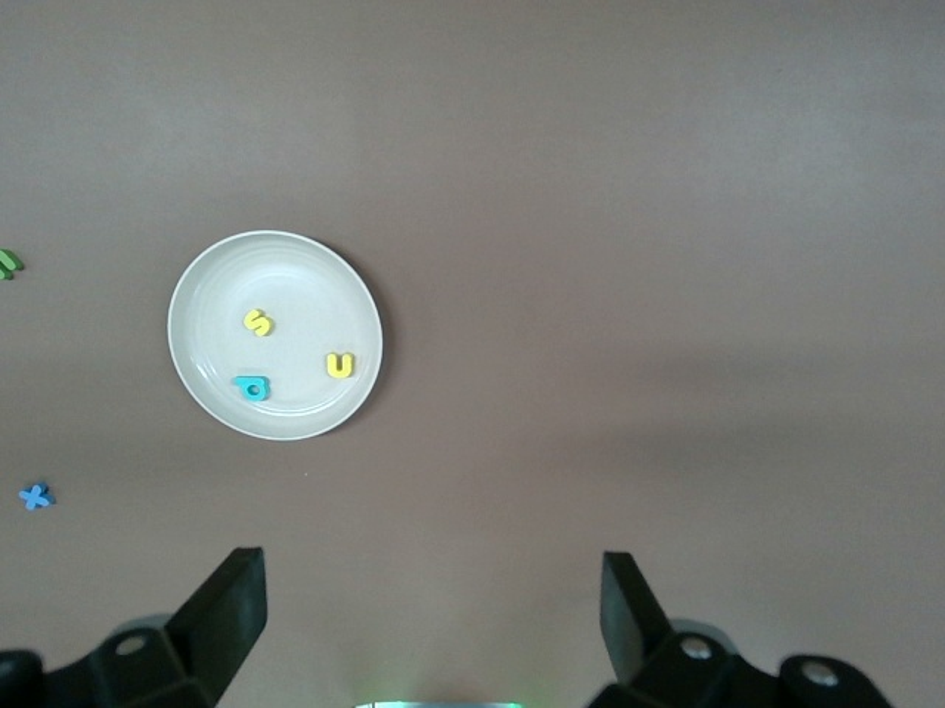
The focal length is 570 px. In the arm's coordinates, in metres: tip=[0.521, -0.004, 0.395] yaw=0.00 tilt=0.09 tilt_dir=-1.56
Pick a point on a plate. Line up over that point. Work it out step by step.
Plate: at (273, 323)
Spot straight below the gripper: (460, 335)
Gap right in the image ≈ -0.177 m
Gap up in the image ≈ 0.016 m
Image right, in the arm's axes = (cos(yaw), sin(yaw)) = (cos(0.00), sin(0.00)) = (1.000, 0.000)
Image up, in the arm's axes = (-sin(yaw), cos(yaw)) = (0.000, 1.000)
Move = gap right * image right + gap up * image up = -0.177 * (1.000, 0.000) + 0.016 * (0.000, 1.000) = (-0.177, 0.016) m
Target = tip + move = (0.521, -0.004) + (-0.177, 0.016) = (0.344, 0.012) m
Distance to move = sqrt((-0.177)^2 + 0.016^2) = 0.178 m
Lined up to begin with (within 0.02 m)? 0.178 >= 0.02, so no
